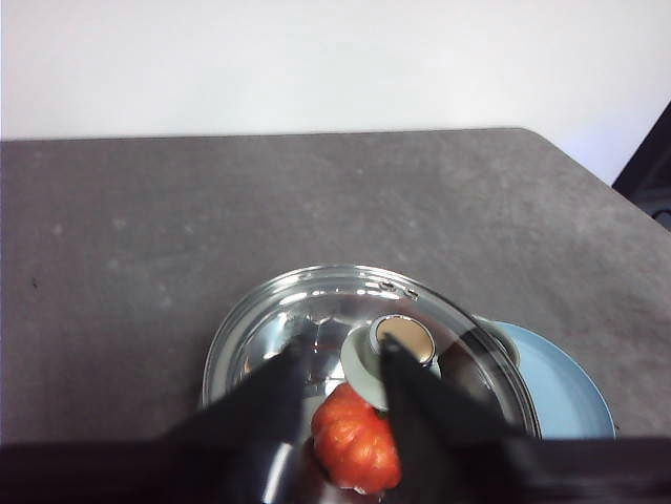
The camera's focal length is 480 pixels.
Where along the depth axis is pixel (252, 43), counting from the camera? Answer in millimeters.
718 mm
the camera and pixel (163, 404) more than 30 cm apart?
Yes
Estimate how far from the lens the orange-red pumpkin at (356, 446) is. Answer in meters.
0.332 m
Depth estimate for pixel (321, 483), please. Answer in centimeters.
36.3 cm
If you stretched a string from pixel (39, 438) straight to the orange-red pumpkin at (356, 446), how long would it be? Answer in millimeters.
261 mm
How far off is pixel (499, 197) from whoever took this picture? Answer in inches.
34.0 in
